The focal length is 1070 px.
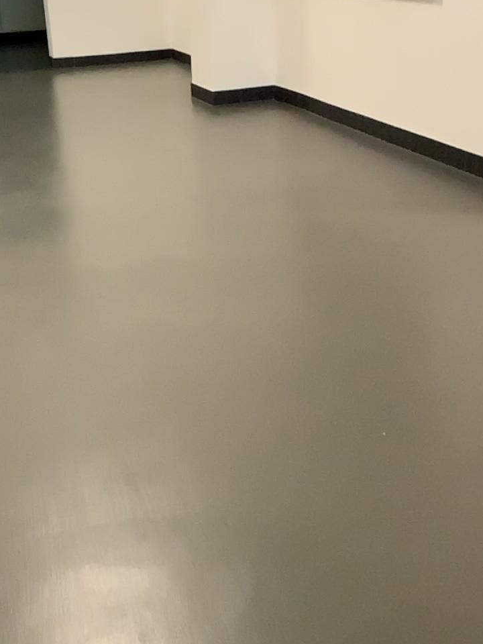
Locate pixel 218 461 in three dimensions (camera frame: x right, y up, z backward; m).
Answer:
(-0.05, -0.32, -2.43)

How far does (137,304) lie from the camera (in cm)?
349

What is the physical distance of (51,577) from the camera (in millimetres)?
1994

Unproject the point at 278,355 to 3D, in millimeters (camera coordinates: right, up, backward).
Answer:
(104, -95, -3032)

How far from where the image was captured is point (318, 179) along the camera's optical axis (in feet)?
16.5

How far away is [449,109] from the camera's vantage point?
16.6 feet

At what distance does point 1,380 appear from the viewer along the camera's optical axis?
2.94 metres

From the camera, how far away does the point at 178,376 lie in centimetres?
292

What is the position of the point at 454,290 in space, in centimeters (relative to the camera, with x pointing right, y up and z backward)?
(69, 10, -351)

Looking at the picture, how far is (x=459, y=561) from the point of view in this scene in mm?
2003

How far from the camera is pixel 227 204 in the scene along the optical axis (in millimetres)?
4647

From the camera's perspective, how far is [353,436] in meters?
2.53
